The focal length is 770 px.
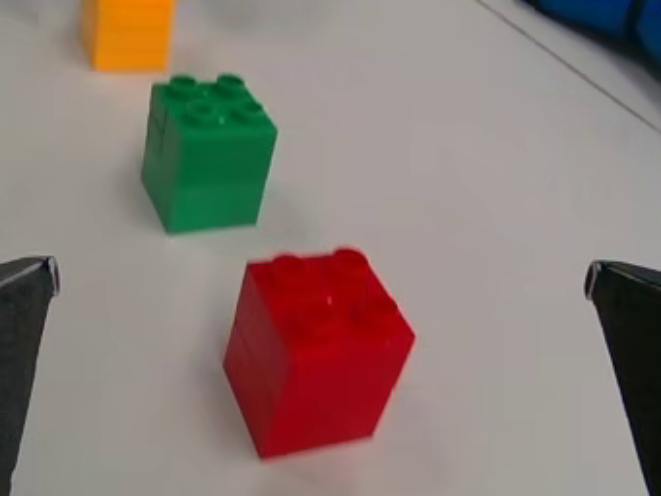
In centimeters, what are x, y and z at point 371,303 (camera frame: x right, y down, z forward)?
(0.9, 1.2, 17.5)

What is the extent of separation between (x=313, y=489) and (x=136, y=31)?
194mm

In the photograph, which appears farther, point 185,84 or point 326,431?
point 185,84

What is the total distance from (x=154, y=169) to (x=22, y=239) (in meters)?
0.05

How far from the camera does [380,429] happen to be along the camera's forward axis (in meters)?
0.20

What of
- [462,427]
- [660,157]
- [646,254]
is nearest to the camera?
[462,427]

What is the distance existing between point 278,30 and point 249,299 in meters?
0.22

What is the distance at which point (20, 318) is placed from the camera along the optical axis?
8.6 centimetres

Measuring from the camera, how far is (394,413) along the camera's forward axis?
0.660 feet

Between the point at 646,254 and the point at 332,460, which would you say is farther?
the point at 646,254

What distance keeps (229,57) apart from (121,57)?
0.05m

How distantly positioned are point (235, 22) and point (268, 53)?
1.19 inches

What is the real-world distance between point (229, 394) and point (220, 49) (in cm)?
19.0

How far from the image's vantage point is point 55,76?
11.28 inches

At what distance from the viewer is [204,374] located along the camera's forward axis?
195 mm

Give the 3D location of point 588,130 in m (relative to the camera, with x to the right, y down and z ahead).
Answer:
(0.119, -0.055, 0.363)

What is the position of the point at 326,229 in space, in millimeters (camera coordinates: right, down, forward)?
(-1, -6, 254)

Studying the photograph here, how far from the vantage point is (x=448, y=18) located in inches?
17.07

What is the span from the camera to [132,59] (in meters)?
0.30

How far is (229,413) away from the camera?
0.19 metres

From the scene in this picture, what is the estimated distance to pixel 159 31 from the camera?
29.6 cm

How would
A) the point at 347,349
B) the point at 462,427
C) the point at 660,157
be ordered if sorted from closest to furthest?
the point at 347,349
the point at 462,427
the point at 660,157

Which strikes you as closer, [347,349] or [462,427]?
[347,349]
